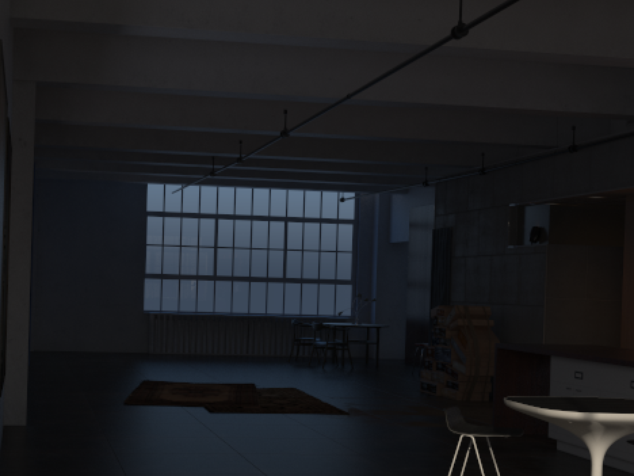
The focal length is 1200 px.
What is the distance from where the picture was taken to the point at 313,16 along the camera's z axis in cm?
966

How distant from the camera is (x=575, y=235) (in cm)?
1613

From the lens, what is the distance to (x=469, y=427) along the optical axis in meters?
6.93

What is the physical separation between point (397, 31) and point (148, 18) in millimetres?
2010

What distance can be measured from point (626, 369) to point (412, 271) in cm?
1400

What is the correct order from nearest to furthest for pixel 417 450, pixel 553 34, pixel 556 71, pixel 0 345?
pixel 0 345
pixel 553 34
pixel 417 450
pixel 556 71

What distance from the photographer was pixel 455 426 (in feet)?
22.5

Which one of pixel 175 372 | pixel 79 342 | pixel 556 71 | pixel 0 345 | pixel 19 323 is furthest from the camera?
pixel 79 342

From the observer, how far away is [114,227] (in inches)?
986

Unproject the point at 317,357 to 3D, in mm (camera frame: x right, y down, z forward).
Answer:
(10, 2350, 23586)

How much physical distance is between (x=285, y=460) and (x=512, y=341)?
720cm

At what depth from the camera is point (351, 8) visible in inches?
383

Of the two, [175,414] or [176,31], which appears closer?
[176,31]

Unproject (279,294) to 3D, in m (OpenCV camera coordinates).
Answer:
(-0.81, 1.24, 25.96)

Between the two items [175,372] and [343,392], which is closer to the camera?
[343,392]

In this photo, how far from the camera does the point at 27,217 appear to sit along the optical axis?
1197 centimetres

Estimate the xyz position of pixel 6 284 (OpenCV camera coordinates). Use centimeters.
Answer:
(-277, 41, 1051)

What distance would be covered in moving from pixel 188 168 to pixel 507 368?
34.2 feet

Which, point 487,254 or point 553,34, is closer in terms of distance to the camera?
point 553,34

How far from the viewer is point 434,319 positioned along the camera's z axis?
58.5 feet

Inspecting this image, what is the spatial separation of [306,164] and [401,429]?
27.1 feet

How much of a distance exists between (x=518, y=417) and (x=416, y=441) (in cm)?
148

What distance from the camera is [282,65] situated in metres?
12.5
